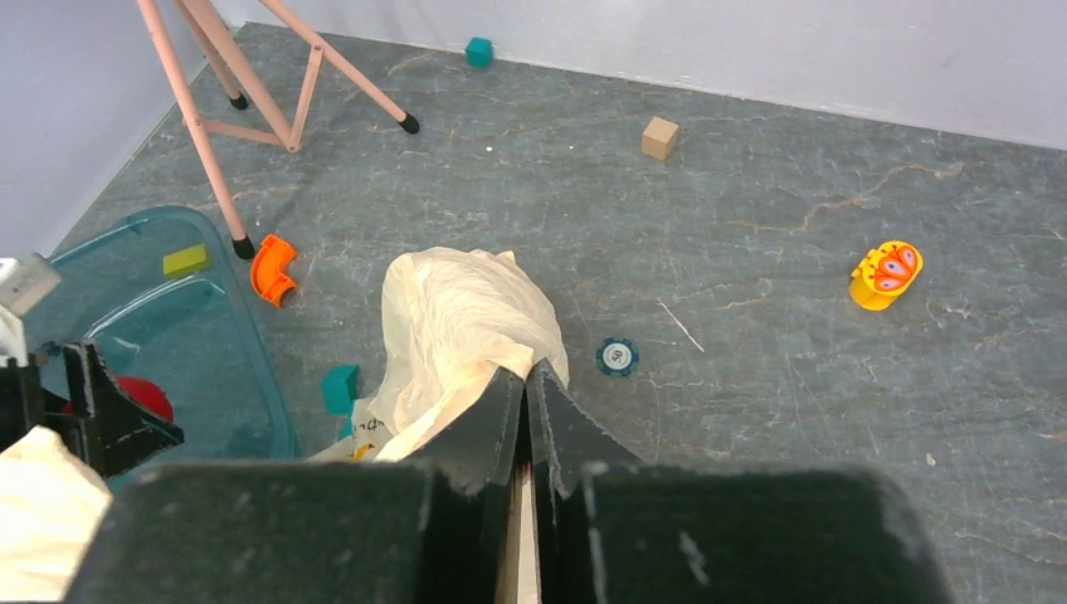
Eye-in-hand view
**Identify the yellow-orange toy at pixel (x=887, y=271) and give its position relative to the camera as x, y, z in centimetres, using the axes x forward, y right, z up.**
49.3, 32.6, 3.0

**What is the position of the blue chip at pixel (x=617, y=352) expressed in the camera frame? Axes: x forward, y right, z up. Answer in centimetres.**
51.7, 8.2, -4.6

